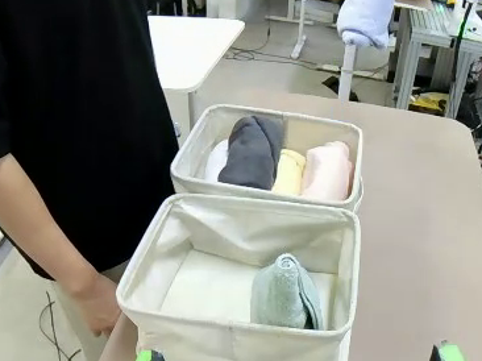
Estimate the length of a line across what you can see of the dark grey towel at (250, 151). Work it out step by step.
Real span ~ 8.2 cm
Opposite edges: (229, 147), (278, 157)
Span in pixels = sqrt((278 - 229)**2 + (157 - 147)**2) = 50 px
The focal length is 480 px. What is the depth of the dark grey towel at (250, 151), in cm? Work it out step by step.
Distance = focal length * real span / span in pixels = 480 * 8.2 / 50 = 78.7 cm
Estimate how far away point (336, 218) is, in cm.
66.1
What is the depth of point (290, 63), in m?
3.469
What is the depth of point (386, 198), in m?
0.896
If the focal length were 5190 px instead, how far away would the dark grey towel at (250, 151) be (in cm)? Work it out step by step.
Distance = focal length * real span / span in pixels = 5190 * 8.2 / 50 = 851.2 cm
